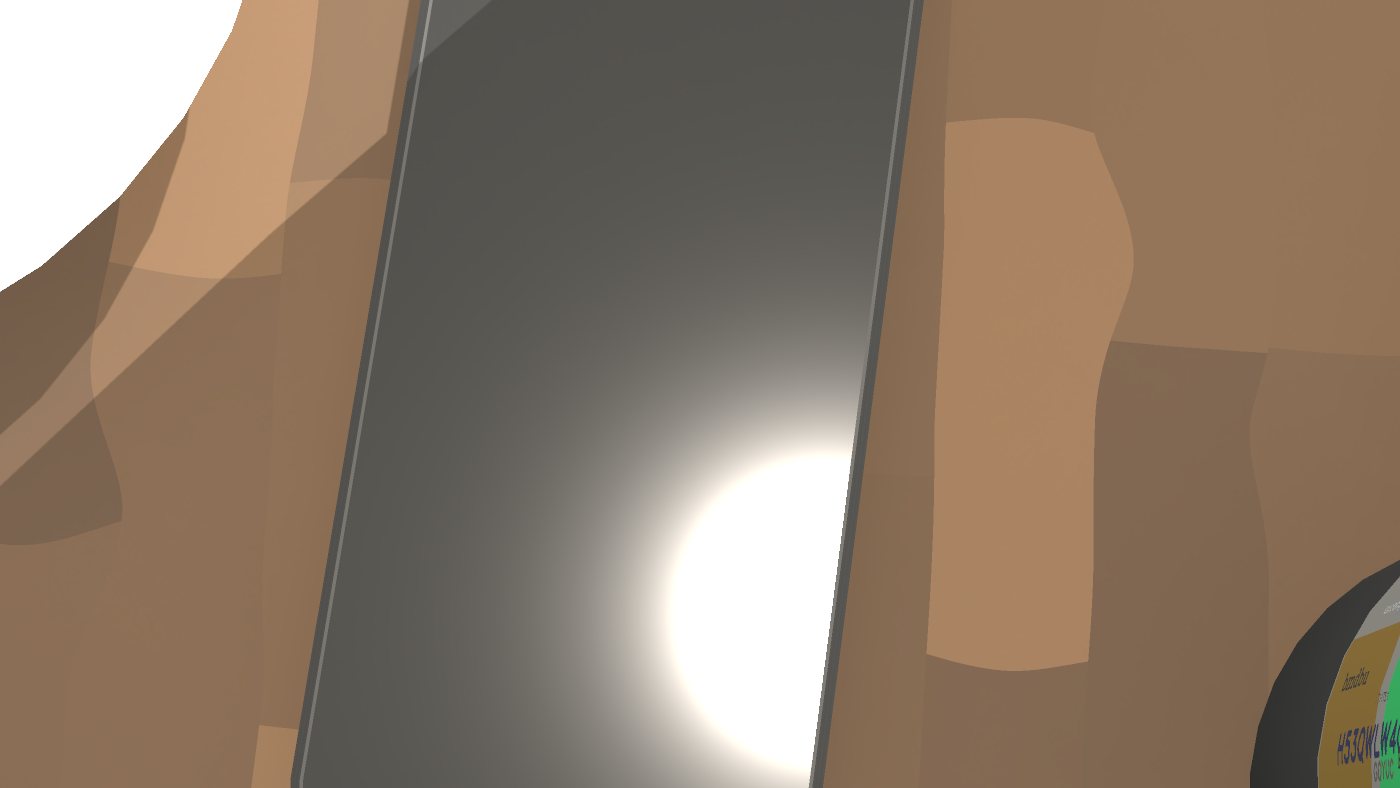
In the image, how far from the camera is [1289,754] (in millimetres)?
342

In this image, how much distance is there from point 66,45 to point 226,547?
0.249 feet

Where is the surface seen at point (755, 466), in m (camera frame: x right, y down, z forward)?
(0.008, 0.010, 0.364)

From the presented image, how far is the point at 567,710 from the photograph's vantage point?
35.7 cm

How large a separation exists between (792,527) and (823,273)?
3.7 centimetres

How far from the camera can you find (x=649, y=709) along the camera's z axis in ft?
1.172

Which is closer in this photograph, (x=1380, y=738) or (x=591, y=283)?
(x=1380, y=738)

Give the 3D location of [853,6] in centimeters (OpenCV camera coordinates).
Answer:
(2.2, -5.6, 37.7)

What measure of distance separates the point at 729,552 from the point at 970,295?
5.3 centimetres

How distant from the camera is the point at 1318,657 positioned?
0.345 m

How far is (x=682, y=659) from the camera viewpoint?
359mm

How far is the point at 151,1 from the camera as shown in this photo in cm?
36.8

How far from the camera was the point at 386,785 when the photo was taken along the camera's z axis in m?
0.355

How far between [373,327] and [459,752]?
0.061 metres

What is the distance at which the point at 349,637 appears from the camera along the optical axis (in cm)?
35.9

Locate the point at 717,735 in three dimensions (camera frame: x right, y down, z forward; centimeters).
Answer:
(0.2, 4.7, 35.7)

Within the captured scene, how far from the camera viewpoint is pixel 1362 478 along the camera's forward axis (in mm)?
372

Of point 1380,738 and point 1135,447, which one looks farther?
point 1135,447

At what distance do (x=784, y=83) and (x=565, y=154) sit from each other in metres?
0.033

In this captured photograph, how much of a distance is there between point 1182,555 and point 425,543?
4.22 inches
